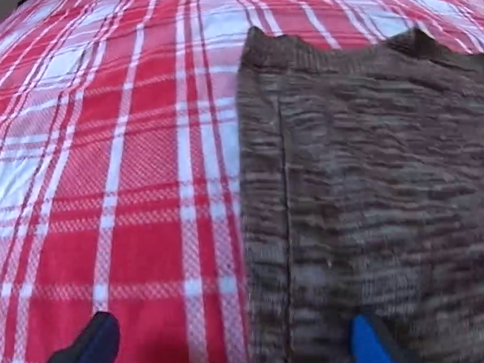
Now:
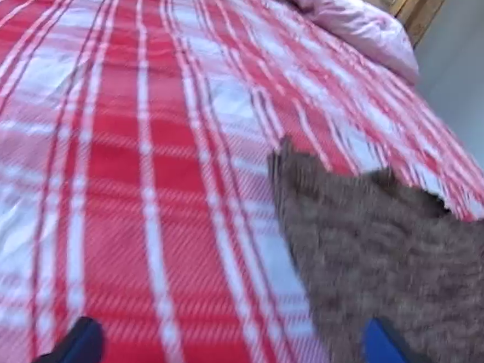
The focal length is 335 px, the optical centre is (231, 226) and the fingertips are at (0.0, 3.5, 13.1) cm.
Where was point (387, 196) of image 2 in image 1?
[409, 57]
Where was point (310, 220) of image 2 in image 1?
[269, 91]
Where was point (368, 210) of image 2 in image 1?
[370, 71]
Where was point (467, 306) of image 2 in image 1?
out of view
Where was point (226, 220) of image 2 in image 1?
[190, 119]
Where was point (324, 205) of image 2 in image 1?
[295, 75]
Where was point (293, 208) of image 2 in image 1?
[252, 86]
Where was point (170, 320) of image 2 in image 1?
[111, 211]
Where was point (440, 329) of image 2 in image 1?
out of view
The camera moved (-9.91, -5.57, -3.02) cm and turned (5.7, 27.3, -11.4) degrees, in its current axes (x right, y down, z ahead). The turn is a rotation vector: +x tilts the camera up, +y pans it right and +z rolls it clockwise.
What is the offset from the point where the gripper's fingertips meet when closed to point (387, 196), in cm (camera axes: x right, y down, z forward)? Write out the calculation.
Same point in image 1: (409, 57)
Lens distortion: too large to triangulate
Depth by eye ≈ 29.1 cm
Right of the camera ≈ 14.8 cm
Down from the camera ≈ -2.8 cm
Offset = (right, down, depth) - fingertips = (14.8, -2.8, 29.1) - (0.0, 3.5, 13.1) = (14.8, -6.3, 16.0) cm
Is that point where the fingertips would close? no
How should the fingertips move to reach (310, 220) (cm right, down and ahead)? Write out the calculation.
Same point in image 1: (269, 91)
Lens distortion: small
Without the rotation = (269, 91) rotated by (-5.7, -27.3, 11.4) degrees = (130, 118)
Shift in x = 130 - 310 = -180 px
Pixels from centre = 130 - 231 = -101 px
Depth = (focal length × move right - pixels from centre × move ahead) / shift = (335 × (-9.91) - (-101) × (-3.02)) / (-180) = (-3319.85 - 305.02) / (-180) = -3624.87 / (-180) = 20.1 cm
Right of the camera = (x - centre x) × depth / focal length = (310 - 231) × 20.1 / 335 = 4.7 cm
Down from the camera = (y - centre y) × depth / focal length = (220 - 226) × 20.1 / 335 = -0.4 cm
Offset = (right, down, depth) - fingertips = (4.7, -0.4, 20.1) - (0.0, 3.5, 13.1) = (4.7, -3.9, 7.0) cm
Is that point where the fingertips would close? no
